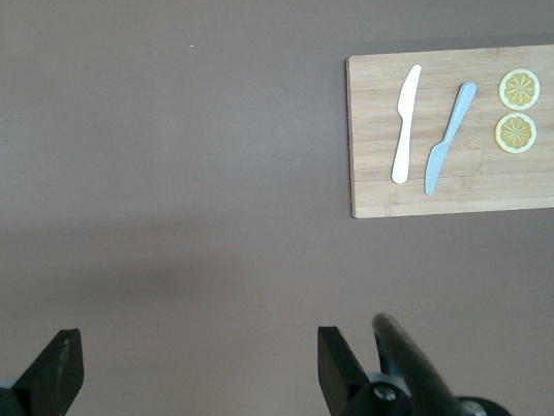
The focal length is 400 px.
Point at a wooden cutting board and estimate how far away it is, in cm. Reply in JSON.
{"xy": [482, 178], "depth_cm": 58.7}
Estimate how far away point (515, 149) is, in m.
0.584
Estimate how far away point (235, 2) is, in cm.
58.9
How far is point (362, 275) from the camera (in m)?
0.608
